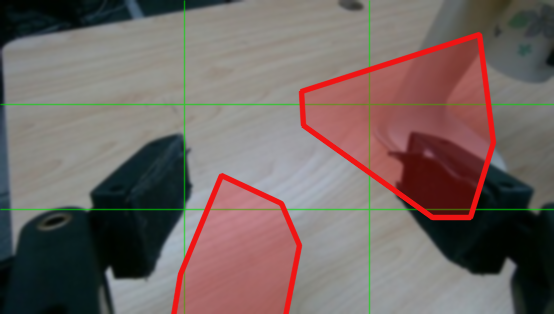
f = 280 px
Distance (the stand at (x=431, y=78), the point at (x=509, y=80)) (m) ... 0.259
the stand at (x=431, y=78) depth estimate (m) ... 0.271
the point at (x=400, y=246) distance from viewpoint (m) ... 0.246
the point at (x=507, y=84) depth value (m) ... 0.419
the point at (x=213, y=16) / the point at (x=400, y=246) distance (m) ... 0.439
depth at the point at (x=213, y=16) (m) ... 0.469
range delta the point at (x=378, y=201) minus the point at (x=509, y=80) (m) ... -0.154
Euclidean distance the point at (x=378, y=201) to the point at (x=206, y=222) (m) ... 0.162
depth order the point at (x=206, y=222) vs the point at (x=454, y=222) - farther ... point at (x=206, y=222)
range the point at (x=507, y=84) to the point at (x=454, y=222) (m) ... 0.467
